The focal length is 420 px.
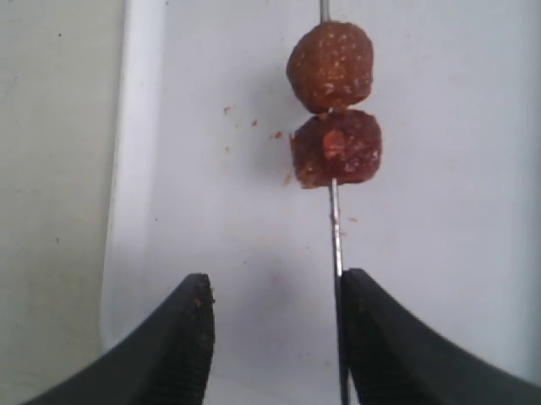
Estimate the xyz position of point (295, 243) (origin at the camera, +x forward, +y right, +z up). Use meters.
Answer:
(0.159, 0.010, -0.022)

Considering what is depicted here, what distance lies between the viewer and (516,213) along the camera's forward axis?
0.123 m

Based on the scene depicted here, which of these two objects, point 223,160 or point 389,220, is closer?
point 389,220

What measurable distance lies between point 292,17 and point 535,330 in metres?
0.136

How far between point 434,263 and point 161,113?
139 millimetres

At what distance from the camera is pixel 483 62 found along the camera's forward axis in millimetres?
130

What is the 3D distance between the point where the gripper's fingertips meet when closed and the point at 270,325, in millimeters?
47

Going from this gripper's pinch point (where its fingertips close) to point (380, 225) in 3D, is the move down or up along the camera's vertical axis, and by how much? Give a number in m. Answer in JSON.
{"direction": "up", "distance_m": 0.020}

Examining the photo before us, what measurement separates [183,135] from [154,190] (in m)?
0.031

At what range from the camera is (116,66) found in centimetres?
22.6

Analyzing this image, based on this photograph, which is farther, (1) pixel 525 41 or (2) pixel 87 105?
(2) pixel 87 105

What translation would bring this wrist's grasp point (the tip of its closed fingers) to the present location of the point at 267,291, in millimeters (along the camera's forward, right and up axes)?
(44, -2, -8)

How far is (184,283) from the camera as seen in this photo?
0.109m

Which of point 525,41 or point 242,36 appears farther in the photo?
point 242,36

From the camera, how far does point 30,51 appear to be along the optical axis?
27.3 centimetres

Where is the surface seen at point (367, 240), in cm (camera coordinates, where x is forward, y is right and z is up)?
(14.5, 3.4, -1.9)

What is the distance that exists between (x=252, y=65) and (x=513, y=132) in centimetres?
10.1

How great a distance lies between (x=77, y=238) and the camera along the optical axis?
0.233m

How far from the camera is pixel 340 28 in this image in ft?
0.365

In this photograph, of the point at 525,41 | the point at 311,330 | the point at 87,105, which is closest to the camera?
the point at 525,41

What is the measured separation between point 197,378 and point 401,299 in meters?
0.072

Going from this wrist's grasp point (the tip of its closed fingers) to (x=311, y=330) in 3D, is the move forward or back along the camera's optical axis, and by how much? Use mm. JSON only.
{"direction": "forward", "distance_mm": 34}

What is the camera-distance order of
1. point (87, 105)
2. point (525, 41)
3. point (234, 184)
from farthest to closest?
1. point (87, 105)
2. point (234, 184)
3. point (525, 41)

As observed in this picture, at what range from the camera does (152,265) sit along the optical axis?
0.648 feet

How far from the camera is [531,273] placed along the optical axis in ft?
0.394

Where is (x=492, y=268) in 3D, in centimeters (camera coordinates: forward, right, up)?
(12.5, 6.7, -2.5)

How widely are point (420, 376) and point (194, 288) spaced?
0.187 ft
